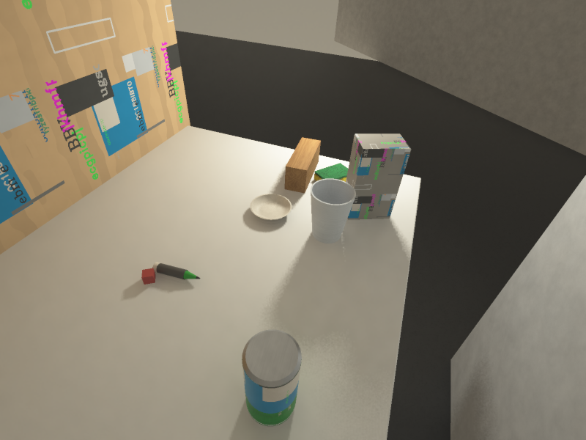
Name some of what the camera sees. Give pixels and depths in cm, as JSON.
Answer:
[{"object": "box", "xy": [376, 174], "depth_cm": 66.6}, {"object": "block", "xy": [302, 165], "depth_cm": 78.1}, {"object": "can", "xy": [271, 376], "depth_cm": 34.9}, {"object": "marker", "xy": [173, 271], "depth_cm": 58.4}]

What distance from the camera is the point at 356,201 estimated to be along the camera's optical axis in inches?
27.82

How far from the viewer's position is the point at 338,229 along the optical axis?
0.66 metres

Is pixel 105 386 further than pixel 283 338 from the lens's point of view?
Yes

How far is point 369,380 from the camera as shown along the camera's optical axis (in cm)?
47.3

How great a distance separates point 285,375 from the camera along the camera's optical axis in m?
0.35

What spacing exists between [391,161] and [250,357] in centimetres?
45.6

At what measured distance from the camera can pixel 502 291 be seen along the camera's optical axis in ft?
3.35

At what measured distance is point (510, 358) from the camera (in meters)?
0.86

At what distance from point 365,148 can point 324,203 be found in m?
0.13

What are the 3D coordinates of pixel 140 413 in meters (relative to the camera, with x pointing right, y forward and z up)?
(-0.195, 0.426, -0.247)

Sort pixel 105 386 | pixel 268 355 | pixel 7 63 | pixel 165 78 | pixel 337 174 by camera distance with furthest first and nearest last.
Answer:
pixel 165 78
pixel 337 174
pixel 7 63
pixel 105 386
pixel 268 355

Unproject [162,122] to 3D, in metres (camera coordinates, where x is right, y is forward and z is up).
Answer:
(-0.365, 0.938, 0.272)

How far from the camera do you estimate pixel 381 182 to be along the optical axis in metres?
0.68

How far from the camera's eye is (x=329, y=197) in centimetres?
68.5

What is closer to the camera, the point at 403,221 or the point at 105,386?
the point at 105,386

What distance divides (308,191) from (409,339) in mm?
902

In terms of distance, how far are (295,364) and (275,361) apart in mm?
22
